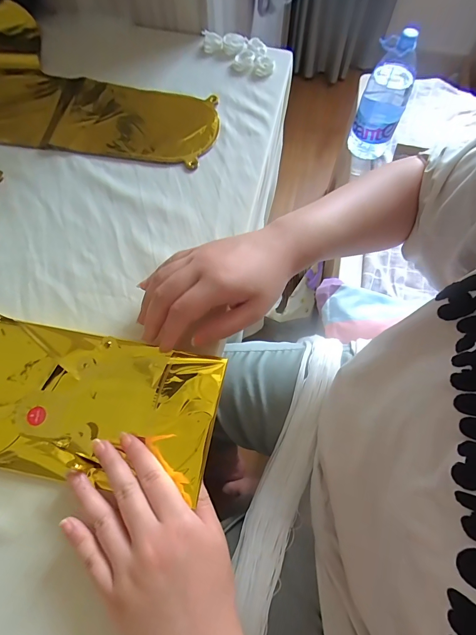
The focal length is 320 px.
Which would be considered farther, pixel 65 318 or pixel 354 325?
pixel 354 325

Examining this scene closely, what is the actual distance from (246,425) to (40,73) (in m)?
0.57

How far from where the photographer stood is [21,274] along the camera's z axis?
33.0 centimetres

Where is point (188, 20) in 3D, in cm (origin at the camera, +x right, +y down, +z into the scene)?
(-7.0, -41.9, 47.9)

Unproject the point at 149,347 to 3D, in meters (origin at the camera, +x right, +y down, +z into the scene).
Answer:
(-0.081, 0.027, 0.296)

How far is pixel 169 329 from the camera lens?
266 mm

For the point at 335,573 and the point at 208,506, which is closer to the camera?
the point at 208,506

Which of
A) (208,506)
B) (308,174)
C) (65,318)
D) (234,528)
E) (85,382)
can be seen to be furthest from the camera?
(308,174)

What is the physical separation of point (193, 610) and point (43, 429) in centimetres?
17.6

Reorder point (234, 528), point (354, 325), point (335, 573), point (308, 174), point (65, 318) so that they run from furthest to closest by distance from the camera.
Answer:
point (308, 174) → point (354, 325) → point (234, 528) → point (335, 573) → point (65, 318)

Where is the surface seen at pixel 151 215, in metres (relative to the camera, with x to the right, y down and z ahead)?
(-0.095, -0.112, 0.365)

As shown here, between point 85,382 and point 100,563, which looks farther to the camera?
point 85,382

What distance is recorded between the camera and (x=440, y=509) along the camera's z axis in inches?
9.47

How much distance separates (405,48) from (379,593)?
88.6cm

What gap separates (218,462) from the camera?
878 mm

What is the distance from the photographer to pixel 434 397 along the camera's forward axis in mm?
266

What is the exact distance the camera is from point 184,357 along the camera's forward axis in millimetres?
291

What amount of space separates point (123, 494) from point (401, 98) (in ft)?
2.95

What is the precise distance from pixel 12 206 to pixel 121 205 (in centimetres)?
11.8

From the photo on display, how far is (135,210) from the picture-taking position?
1.204ft

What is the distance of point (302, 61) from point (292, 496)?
1845 millimetres

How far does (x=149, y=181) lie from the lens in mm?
382

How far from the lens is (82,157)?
0.40 m
